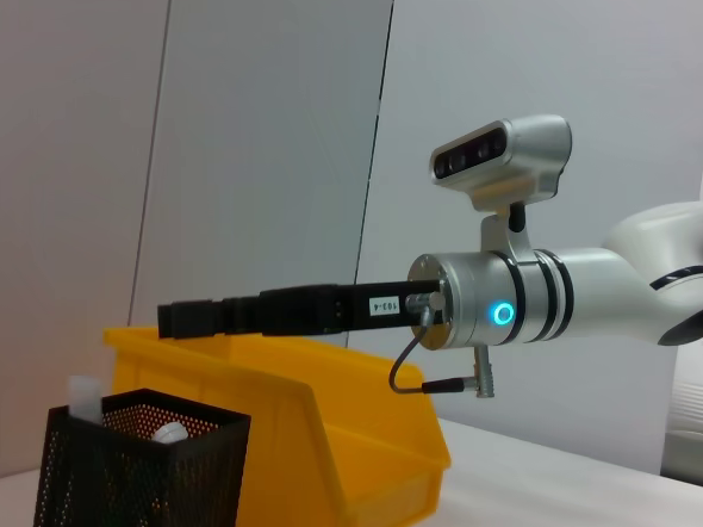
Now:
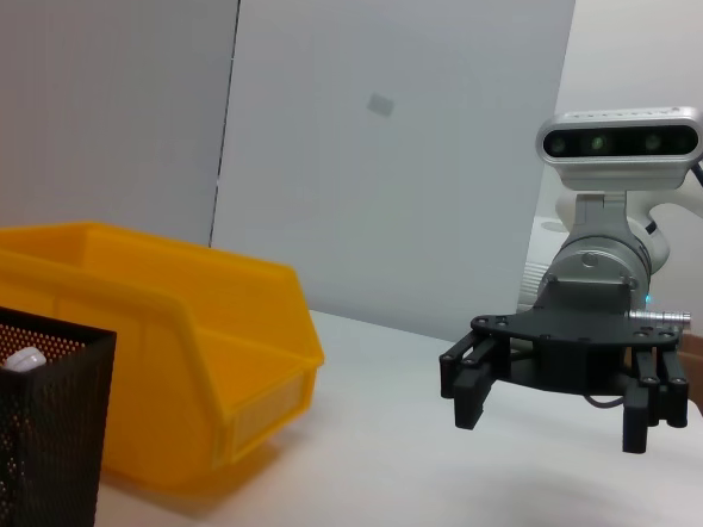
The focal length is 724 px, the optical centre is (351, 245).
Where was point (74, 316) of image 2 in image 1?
[216, 404]
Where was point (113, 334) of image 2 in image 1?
[248, 417]
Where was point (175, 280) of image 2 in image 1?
[309, 377]
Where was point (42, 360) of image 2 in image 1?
[184, 435]
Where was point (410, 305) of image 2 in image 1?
[549, 418]
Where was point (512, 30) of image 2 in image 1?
[649, 138]
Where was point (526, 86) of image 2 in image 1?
[665, 192]
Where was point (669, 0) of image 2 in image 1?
out of view
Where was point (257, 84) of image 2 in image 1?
[394, 196]
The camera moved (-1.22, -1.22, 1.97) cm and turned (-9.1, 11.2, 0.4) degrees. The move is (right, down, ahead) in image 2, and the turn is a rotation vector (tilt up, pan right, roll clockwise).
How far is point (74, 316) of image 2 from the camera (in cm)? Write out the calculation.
Same point in image 1: (216, 404)
Lens distortion: small
Without the rotation = (216, 404) rotated by (9.1, -11.2, -0.4) degrees = (67, 293)
Disparity in y = 293 - 316 = -23 px
Pixels from centre = 293 - 245 = 48 px
Depth = (focal length * move down - pixels from centre * move ahead) / disparity = (724 * (-1.22) - 48 * 1.97) / (-23) = (-883.28 - 94.56) / (-23) = -977.84 / (-23) = 42.5 cm
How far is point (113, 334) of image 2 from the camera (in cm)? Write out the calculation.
Same point in image 1: (248, 417)
Lens distortion: small
Without the rotation = (248, 417) rotated by (9.1, -11.2, -0.4) degrees = (103, 305)
Disparity in y = 305 - 334 = -29 px
Pixels from centre = 305 - 245 = 60 px
Depth = (focal length * move down - pixels from centre * move ahead) / disparity = (724 * (-1.22) - 60 * 1.97) / (-29) = (-883.28 - 118.2) / (-29) = -1001.48 / (-29) = 34.5 cm
